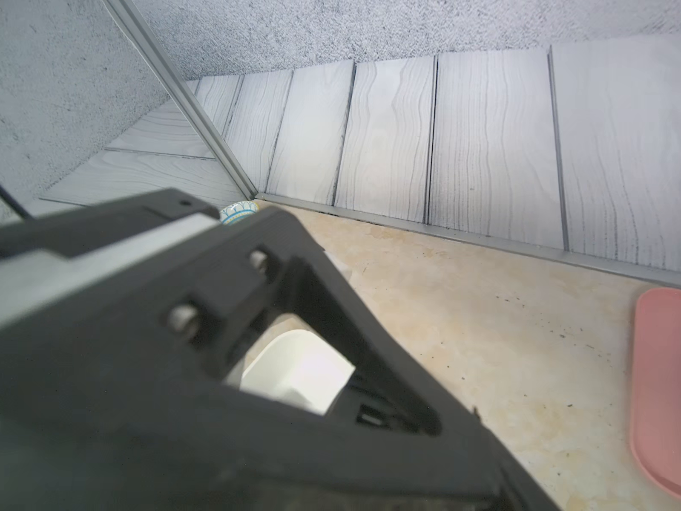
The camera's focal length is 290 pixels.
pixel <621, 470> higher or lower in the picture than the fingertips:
lower
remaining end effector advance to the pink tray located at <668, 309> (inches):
9.4
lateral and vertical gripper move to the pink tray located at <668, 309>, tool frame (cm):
35.4 right, then 10.9 down
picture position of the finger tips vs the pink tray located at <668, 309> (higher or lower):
lower
